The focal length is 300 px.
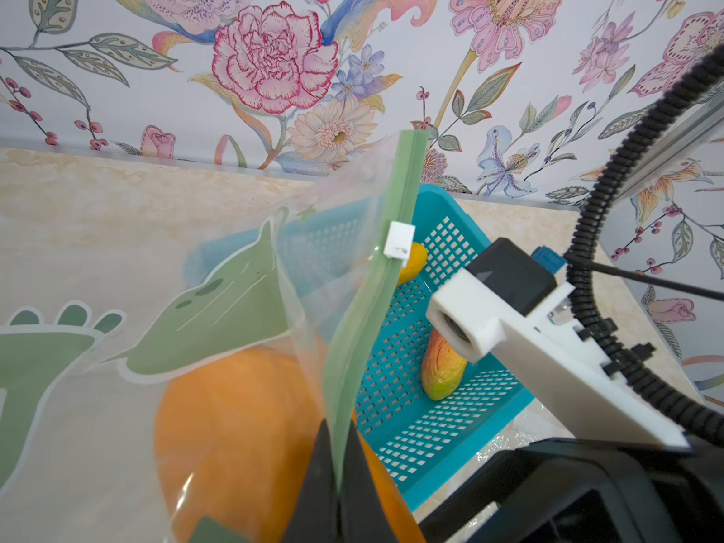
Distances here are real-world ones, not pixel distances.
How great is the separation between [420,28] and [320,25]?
0.126 meters

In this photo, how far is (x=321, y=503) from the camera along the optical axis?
0.064 metres

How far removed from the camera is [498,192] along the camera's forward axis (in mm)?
685

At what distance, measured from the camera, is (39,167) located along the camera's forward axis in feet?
1.187

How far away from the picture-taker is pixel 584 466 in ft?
0.297

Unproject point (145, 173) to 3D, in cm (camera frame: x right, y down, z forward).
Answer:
(-31.1, -13.2, 40.9)

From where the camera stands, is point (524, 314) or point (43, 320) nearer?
point (524, 314)

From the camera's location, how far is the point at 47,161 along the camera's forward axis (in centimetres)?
36.9

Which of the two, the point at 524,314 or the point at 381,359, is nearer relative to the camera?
the point at 524,314

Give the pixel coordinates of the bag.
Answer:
(200, 330)

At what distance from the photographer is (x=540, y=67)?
0.465 metres

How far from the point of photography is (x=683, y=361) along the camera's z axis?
637 mm

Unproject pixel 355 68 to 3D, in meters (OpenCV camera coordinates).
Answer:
(-0.011, -0.257, 0.405)

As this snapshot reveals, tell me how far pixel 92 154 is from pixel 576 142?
2.716 feet

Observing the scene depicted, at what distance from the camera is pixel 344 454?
0.255 ft

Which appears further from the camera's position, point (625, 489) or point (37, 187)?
point (37, 187)

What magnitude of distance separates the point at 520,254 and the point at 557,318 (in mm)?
27

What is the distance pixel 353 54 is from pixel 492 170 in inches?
14.41
